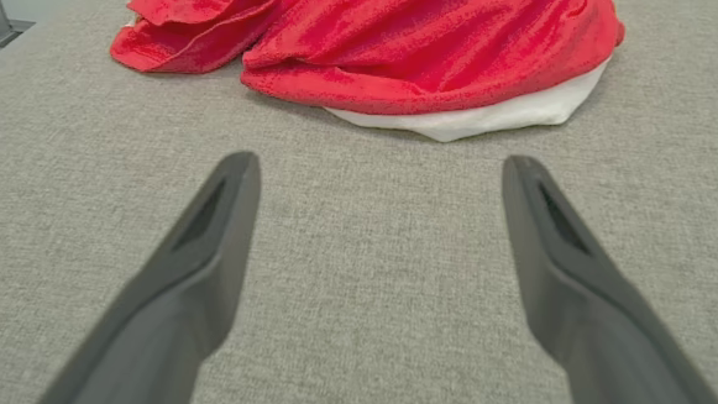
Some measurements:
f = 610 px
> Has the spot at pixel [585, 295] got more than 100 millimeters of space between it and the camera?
nope
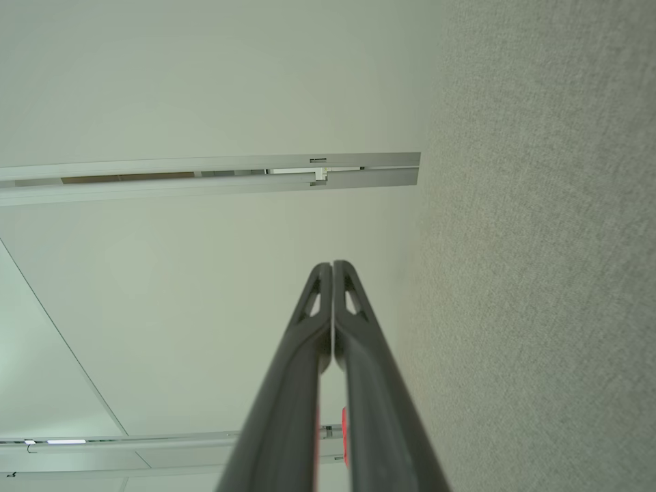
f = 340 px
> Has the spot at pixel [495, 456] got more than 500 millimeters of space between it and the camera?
nope
